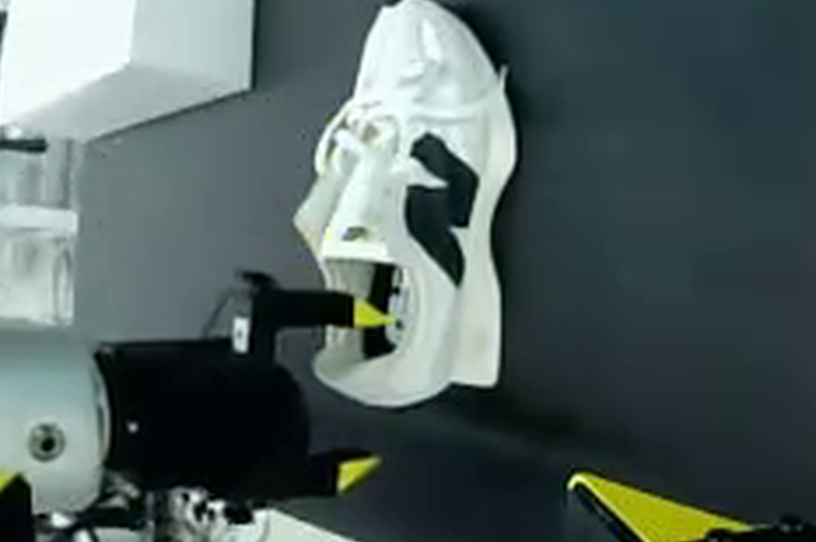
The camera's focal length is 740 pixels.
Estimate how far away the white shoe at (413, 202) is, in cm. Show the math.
True span ≈ 12.8 cm
Endpoints: (308, 194), (496, 210)
Span in pixels = √((496 − 308)² + (210 − 194)²) = 189 px
Distance from the camera = focal length × true span / span in pixels = 740 × 12.8 / 189 = 50.1 cm
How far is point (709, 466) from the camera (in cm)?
37.2
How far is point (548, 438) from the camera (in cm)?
45.8
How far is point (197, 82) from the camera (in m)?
0.714
